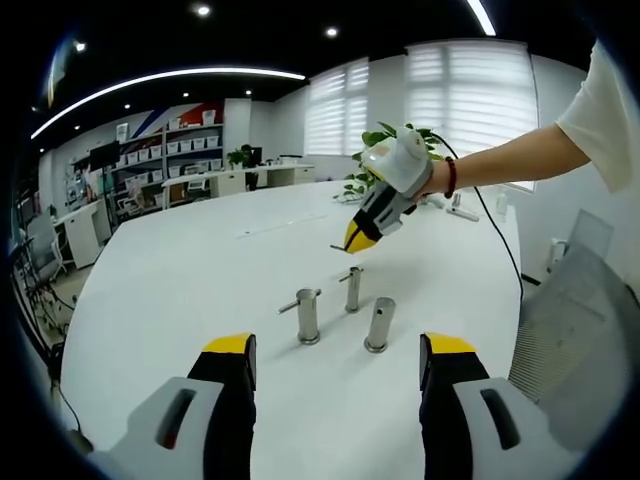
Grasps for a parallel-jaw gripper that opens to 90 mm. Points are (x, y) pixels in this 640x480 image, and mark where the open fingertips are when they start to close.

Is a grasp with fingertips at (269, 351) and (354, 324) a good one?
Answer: No

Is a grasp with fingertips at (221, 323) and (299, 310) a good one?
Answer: No

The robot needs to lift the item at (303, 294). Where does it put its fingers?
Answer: [[261, 329], [338, 305]]

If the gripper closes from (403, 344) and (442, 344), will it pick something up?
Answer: No

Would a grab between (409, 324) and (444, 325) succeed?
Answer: No

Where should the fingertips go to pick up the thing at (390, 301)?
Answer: [[364, 311], [396, 337]]

